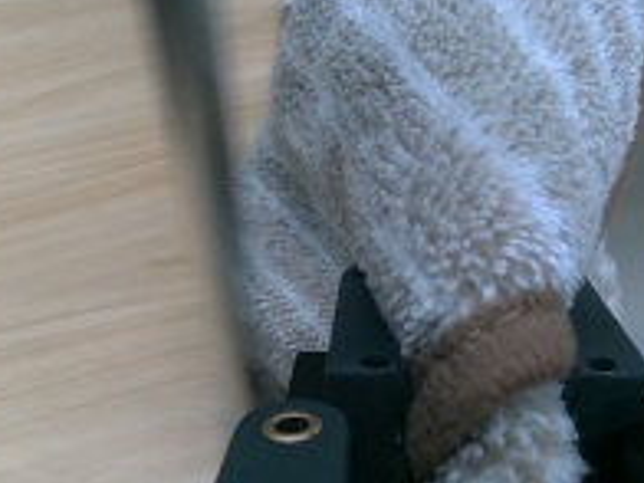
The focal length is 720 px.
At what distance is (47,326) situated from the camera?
20.9 cm

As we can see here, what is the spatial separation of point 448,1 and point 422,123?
1.7 centimetres

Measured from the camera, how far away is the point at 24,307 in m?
0.215

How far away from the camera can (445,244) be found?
3.15 inches

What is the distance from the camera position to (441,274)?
0.260ft

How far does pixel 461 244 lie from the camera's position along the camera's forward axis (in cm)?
7.9

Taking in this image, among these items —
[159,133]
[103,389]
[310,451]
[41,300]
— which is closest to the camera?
[310,451]

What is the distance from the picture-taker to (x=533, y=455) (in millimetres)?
71

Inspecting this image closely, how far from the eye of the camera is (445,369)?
0.076 meters

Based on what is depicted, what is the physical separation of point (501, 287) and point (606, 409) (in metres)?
0.018

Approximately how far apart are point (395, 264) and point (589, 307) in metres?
0.026

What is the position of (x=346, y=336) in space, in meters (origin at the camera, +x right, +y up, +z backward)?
(0.003, -0.011, -0.084)

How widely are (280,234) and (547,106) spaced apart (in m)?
0.054

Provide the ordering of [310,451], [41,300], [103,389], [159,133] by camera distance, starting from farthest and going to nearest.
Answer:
[159,133] → [41,300] → [103,389] → [310,451]

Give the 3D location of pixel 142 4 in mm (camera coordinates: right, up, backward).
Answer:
(-86, 115, -364)

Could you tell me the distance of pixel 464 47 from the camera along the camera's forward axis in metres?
0.087

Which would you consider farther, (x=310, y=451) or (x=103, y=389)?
(x=103, y=389)

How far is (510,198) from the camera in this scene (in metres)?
0.080

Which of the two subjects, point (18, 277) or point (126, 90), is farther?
point (126, 90)

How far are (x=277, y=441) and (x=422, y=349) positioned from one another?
0.064 ft

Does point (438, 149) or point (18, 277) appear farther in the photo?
point (18, 277)

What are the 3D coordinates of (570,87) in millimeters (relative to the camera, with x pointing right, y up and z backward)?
(31, 19, -87)
